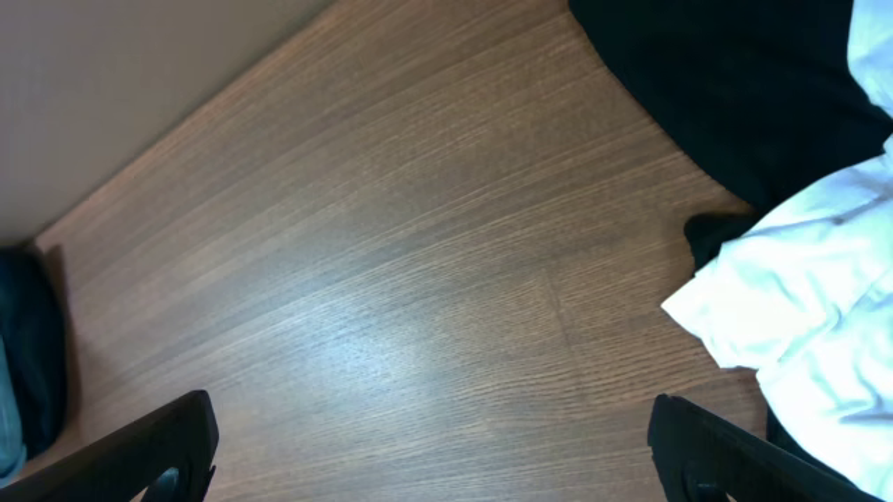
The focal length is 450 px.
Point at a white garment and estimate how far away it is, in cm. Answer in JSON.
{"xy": [786, 304], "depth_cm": 23.6}
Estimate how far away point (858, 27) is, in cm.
22.8
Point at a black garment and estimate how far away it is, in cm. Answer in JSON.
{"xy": [32, 321], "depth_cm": 53.5}
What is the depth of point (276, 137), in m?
0.422
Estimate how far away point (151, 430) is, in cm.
7.3
